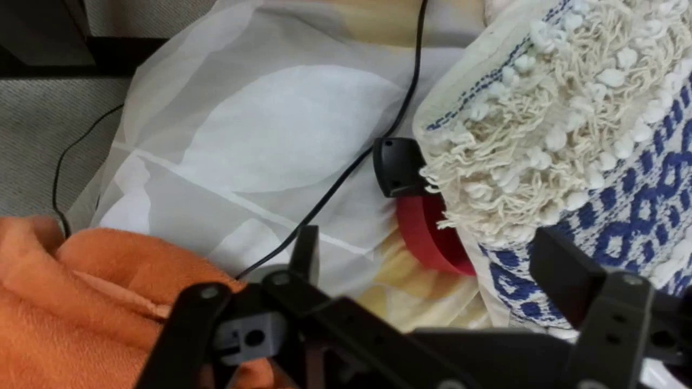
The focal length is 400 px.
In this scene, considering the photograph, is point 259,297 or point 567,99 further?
point 567,99

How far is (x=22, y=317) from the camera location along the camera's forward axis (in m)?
0.232

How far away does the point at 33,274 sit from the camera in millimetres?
256

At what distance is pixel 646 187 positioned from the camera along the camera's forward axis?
290 mm

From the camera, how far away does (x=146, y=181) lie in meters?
0.305

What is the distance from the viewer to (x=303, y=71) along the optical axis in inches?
12.53

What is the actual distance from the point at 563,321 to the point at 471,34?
276 millimetres

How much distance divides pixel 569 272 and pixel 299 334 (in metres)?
0.092

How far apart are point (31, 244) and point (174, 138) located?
0.409 ft

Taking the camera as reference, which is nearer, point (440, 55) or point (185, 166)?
point (185, 166)

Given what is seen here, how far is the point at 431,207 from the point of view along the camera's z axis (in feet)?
1.109

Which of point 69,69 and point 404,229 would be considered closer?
point 404,229

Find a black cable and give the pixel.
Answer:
(336, 183)

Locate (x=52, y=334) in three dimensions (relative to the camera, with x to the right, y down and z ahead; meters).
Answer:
(-0.170, 0.080, 0.228)

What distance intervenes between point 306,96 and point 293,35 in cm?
5.3

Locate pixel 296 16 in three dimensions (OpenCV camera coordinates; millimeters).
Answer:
(-43, -149, 329)

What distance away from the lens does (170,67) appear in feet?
1.132

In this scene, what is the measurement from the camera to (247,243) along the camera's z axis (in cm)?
29.6
